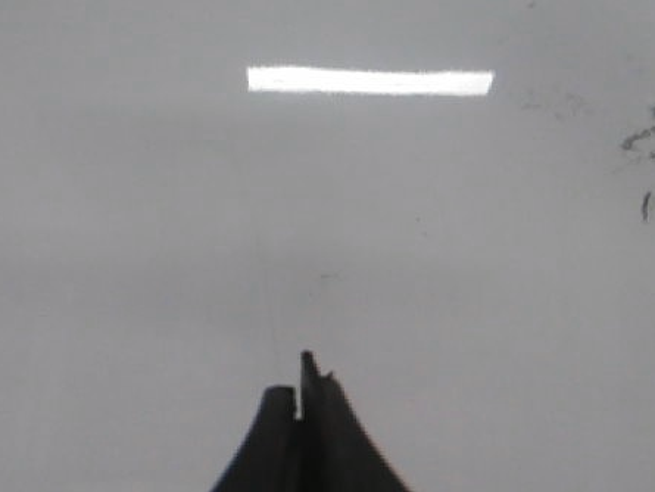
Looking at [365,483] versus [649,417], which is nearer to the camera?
[365,483]

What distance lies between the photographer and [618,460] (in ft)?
1.28

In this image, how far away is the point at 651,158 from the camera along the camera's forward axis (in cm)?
36.0

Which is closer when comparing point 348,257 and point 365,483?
point 365,483

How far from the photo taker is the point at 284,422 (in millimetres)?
98

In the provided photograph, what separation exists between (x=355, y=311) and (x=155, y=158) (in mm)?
126

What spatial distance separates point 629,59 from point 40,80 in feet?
0.92

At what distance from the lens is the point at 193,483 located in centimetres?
38.8

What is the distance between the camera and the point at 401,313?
1.218 feet

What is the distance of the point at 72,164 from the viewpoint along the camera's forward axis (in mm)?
353

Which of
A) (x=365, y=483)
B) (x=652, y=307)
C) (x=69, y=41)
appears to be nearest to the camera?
(x=365, y=483)

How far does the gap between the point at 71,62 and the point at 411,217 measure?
0.18 meters

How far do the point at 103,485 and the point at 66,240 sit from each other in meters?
0.13

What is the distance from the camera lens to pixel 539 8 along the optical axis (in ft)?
1.13

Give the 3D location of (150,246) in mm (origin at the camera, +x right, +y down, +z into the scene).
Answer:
(-89, 0, 362)

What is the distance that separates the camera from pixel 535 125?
1.166 feet

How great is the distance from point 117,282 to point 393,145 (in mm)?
155

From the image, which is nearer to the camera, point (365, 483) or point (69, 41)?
point (365, 483)

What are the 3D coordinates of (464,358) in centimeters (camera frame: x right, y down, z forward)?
(7.0, 5.8, 37.7)

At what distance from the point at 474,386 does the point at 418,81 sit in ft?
0.52

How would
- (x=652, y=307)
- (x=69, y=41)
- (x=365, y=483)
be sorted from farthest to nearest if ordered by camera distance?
(x=652, y=307) → (x=69, y=41) → (x=365, y=483)

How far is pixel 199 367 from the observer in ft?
1.23

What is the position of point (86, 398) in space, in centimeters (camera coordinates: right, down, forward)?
(-12.7, 8.0, 37.6)
